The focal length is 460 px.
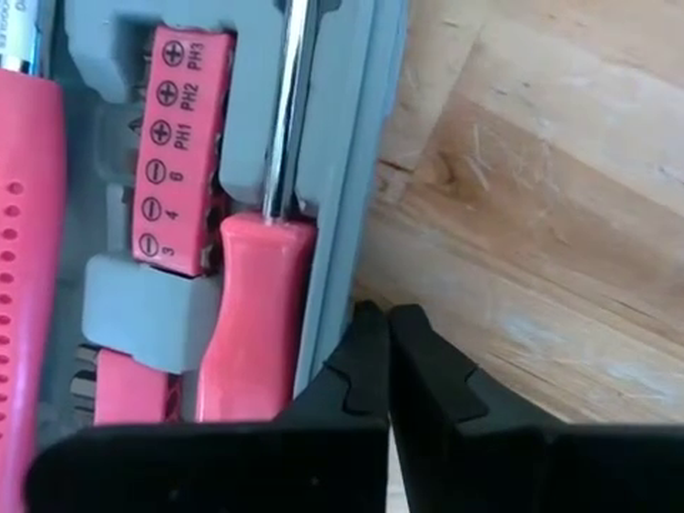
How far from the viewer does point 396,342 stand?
87 mm

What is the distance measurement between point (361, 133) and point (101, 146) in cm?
6.5

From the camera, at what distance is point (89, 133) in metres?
0.111

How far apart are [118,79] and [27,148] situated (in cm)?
2.5

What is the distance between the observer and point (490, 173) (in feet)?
0.315

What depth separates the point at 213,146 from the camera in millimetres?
93

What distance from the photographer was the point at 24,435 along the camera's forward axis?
4.50 inches

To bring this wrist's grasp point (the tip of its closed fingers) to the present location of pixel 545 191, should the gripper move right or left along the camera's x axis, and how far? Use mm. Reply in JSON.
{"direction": "right", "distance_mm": 29}

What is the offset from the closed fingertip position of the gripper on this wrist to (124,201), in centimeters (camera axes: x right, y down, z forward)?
(-6.3, -3.2, 0.0)

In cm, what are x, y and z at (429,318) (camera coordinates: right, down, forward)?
(2.0, 1.4, 10.4)

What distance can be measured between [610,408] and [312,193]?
3.09 inches

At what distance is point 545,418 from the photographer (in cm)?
6.2

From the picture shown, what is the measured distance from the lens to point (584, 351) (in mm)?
97

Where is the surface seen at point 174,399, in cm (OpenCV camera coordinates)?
(-3.9, 3.3, 10.7)

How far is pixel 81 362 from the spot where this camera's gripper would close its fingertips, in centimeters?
8.1

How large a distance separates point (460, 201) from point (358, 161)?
0.082 ft

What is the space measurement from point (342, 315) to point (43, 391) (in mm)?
88

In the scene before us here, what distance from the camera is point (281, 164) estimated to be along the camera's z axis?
9.2 centimetres

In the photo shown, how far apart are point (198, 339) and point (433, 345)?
51 millimetres

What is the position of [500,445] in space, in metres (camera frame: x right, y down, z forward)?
(0.017, 0.020, 0.049)

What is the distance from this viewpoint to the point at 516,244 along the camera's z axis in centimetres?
9.7
